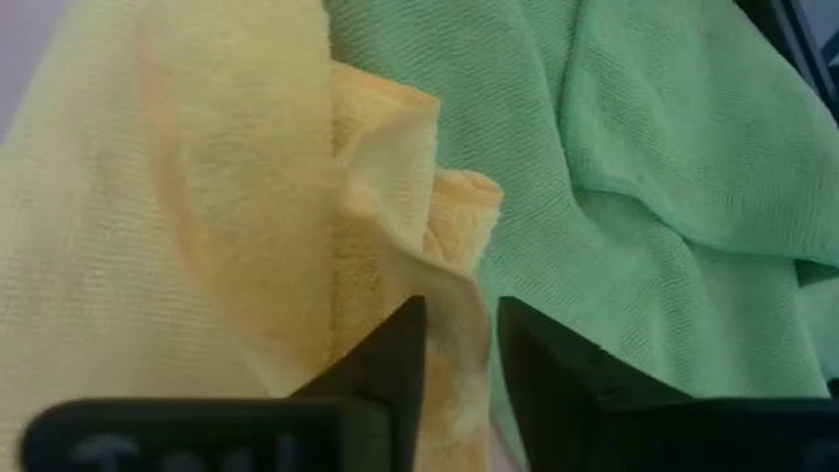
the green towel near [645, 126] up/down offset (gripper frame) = 3.7 cm up
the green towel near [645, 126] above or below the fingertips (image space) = above
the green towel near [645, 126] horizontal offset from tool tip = 8.4 cm right
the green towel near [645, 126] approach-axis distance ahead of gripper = 8.9 cm
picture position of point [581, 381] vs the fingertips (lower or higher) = lower
